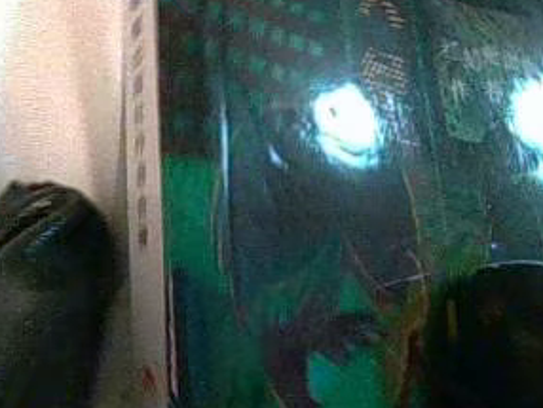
Estimate the distance from the camera to pixel (534, 221). Measure in centimetres.
Answer: Approximately 11.1 cm.
From the camera, how far is pixel (314, 319), in centimetres?
Answer: Approximately 8.9 cm.
Calculate the distance from pixel (215, 139) to pixel (534, 331). Measure in centimetres.
Answer: Approximately 4.0 cm.
camera to pixel (443, 65) distance pls
Measure in centimetres.
Answer: Approximately 10.9 cm.
I want to know how far pixel (534, 331) is from the camera. Measure in centimetres.
Answer: Approximately 8.2 cm.
depth from camera for pixel (443, 238)
Measure in centimetres.
Answer: Approximately 10.1 cm.
So how far away from us is pixel (25, 65) in this picture, in centimetres?
Answer: Approximately 9.8 cm.
